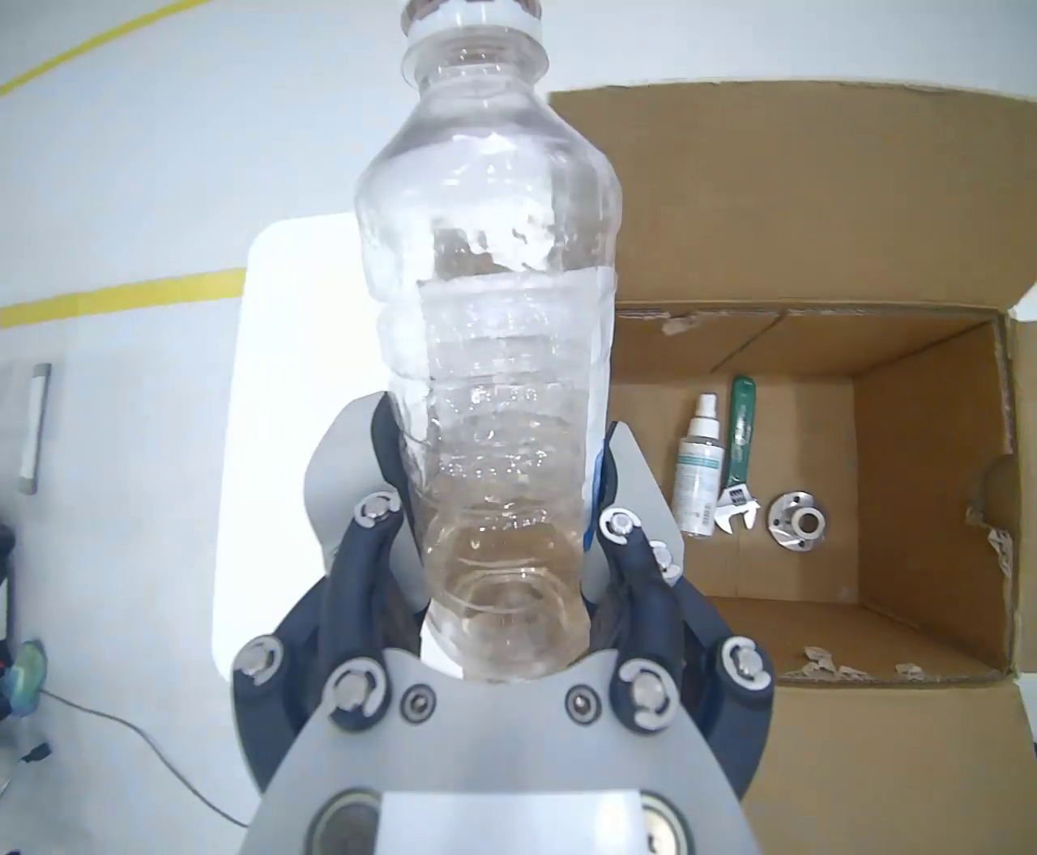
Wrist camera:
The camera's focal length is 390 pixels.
> What does the spray bottle near (x=700, y=458) measure across? Tell me briefly.
It's about 3.9 cm across.
> The spray bottle near (x=700, y=458) — real length? Tell me briefly.
About 13.6 cm, I think.
> Quick one: depth of the spray bottle near (x=700, y=458)? Tell me briefly.
The spray bottle near (x=700, y=458) sits about 35.5 cm away.
